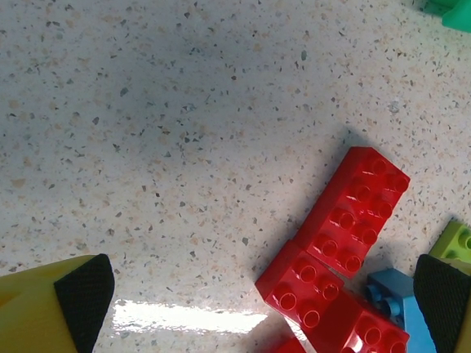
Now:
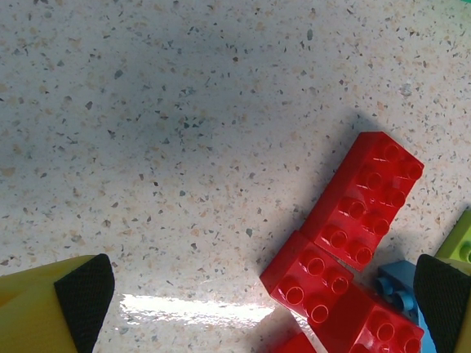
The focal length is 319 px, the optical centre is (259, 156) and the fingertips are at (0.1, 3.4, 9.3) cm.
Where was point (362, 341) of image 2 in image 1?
[351, 345]
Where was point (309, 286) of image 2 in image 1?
[302, 292]
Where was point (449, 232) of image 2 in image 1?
[435, 241]
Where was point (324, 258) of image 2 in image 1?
[316, 266]
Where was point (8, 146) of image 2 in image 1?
[19, 159]
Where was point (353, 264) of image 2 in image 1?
[343, 272]
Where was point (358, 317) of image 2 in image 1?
[348, 322]
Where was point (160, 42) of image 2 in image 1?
[163, 62]
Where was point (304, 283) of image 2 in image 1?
[296, 289]
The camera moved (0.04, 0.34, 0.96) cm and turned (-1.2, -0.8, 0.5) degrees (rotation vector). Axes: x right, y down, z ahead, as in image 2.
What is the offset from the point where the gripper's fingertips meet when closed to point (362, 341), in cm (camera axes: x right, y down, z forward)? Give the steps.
Same point in image 1: (351, 345)
Lens distortion: small
With the camera's turn undone = (351, 345) rotated by (1.2, 0.8, -0.5) degrees = (356, 336)
Parallax in x = 356 - 362 = -6 px, too small to triangulate
Depth by eye ~ 13.6 cm
Right of the camera ~ 4.5 cm
Down from the camera ~ 8.0 cm
From the fingertips = (right, down, depth) - fingertips = (4.5, 8.0, 13.6) - (0.1, 3.4, 9.3) = (4.4, 4.6, 4.3) cm
Would closing now pinch that exact spot? no
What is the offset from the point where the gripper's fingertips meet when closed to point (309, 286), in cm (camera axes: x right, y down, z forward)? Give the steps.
Same point in image 1: (302, 292)
Lens distortion: small
With the camera's turn undone = (302, 292) rotated by (1.2, 0.8, -0.5) degrees = (307, 284)
Parallax in x = 307 - 309 = -2 px, too small to triangulate
Depth by eye ~ 14.9 cm
Right of the camera = (x - centre x) * depth / focal length = (309 - 259) * 14.9 / 319 = 2.3 cm
Down from the camera = (y - centre y) * depth / focal length = (286 - 156) * 14.9 / 319 = 6.1 cm
From the fingertips = (right, down, depth) - fingertips = (2.3, 6.1, 14.9) - (0.1, 3.4, 9.3) = (2.2, 2.7, 5.6) cm
Would closing now pinch that exact spot? no
